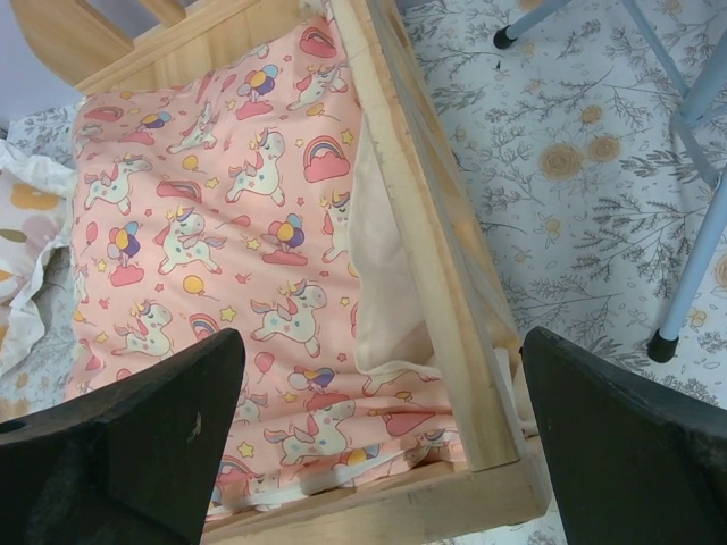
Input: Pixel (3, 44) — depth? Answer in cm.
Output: about 67.3 cm
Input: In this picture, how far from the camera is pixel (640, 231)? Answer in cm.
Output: about 42.4 cm
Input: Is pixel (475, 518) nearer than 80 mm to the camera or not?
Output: no
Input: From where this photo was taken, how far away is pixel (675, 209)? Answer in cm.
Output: about 41.8 cm
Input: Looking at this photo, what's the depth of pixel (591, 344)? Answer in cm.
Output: about 41.6 cm
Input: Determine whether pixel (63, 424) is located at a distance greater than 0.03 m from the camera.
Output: yes
